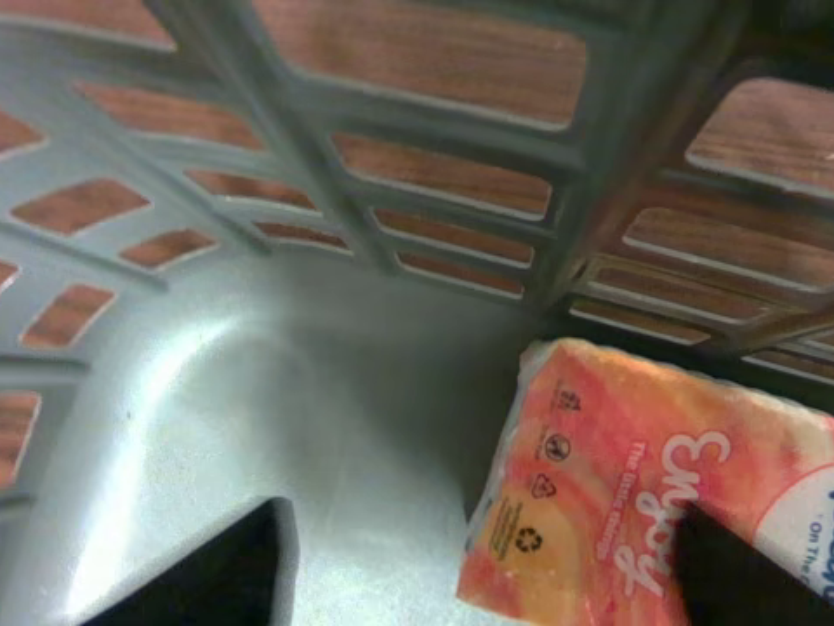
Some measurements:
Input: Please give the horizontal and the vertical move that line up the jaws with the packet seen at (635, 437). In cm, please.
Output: Right: 3.0 centimetres; up: 0.5 centimetres
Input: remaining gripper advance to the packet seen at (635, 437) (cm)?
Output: 1.4 centimetres
